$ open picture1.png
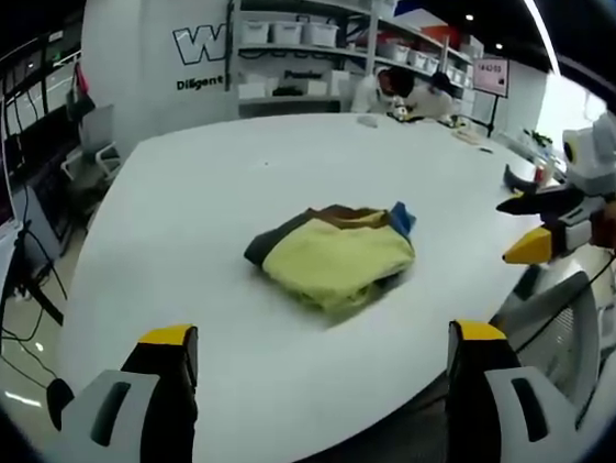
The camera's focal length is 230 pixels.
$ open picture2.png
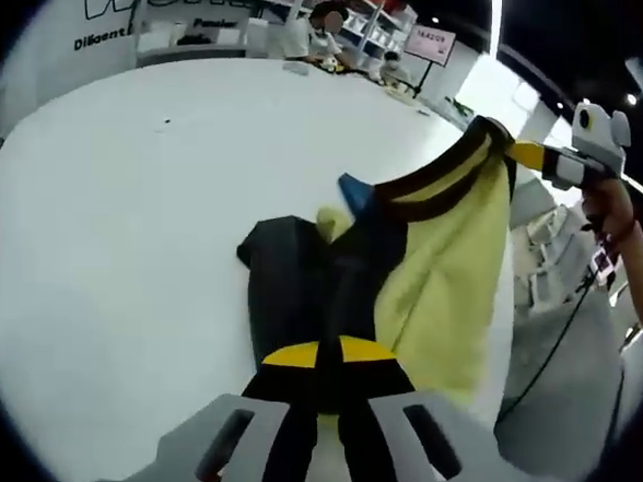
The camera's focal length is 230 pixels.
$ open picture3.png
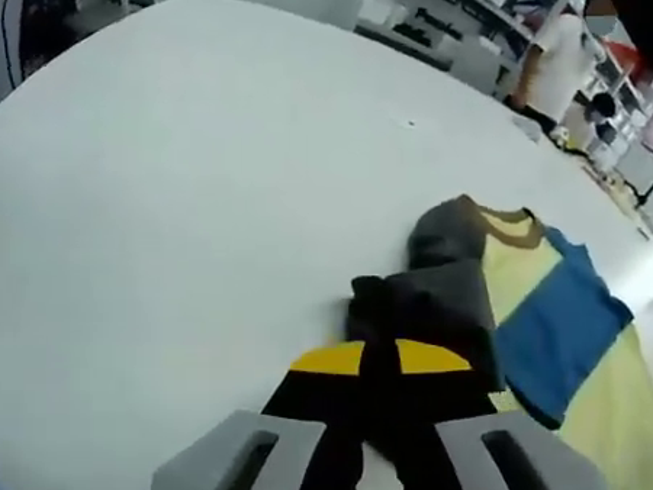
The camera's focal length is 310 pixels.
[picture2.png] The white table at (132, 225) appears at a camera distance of 15.5 cm.
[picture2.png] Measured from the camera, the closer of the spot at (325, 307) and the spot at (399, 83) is the spot at (325, 307).
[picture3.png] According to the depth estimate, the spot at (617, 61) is 168.5 cm from the camera.
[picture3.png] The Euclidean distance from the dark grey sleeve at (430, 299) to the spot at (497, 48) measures 251.7 cm.
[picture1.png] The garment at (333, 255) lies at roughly 28.9 cm from the camera.
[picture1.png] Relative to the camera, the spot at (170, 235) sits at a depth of 36.8 cm.
